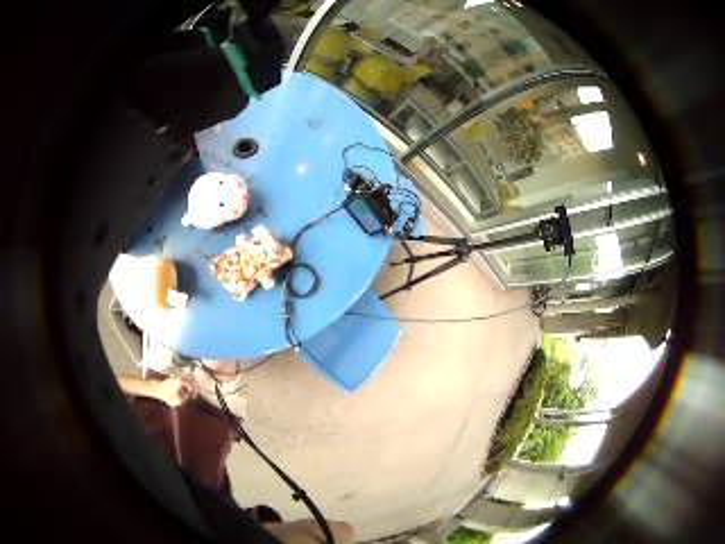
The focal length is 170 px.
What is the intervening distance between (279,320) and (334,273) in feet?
0.591

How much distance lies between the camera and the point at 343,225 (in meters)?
0.485

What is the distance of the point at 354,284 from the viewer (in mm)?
469

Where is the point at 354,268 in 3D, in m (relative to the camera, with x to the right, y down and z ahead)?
(-0.038, 0.018, 0.478)

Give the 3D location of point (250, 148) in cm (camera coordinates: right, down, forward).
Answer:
(-33.8, -32.7, 36.6)

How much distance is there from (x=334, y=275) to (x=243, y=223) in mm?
263

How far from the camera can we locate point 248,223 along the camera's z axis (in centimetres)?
35.1

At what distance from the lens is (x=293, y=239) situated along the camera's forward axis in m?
0.403

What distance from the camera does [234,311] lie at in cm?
29.9

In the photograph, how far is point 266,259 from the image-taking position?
299 mm

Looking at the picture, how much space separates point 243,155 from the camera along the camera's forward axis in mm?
351

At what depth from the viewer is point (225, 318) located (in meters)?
0.285

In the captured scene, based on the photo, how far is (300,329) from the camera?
0.371 meters

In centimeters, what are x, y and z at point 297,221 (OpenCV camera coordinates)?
(-18.1, -10.6, 41.6)
